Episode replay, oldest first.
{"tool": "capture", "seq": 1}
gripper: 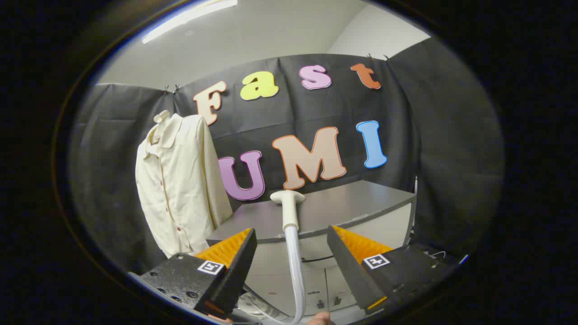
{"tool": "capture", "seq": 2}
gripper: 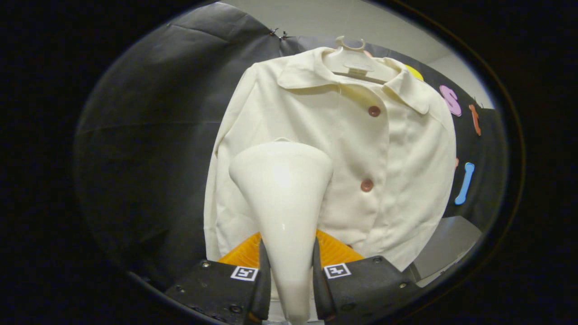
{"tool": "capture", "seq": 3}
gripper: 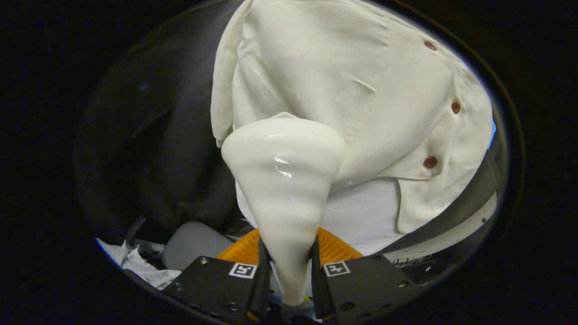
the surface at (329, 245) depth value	9 centimeters
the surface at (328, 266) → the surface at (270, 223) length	5 centimeters
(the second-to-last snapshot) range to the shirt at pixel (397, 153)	14 centimeters
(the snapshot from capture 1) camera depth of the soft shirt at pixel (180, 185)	33 centimeters
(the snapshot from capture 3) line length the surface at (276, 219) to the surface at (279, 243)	2 centimeters
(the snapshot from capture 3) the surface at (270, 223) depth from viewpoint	10 centimeters
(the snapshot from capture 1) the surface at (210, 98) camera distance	78 centimeters
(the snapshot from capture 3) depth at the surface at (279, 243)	9 centimeters
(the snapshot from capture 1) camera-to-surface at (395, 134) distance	75 centimeters
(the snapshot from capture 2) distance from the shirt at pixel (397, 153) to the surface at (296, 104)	14 centimeters
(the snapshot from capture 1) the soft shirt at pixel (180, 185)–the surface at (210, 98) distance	79 centimeters
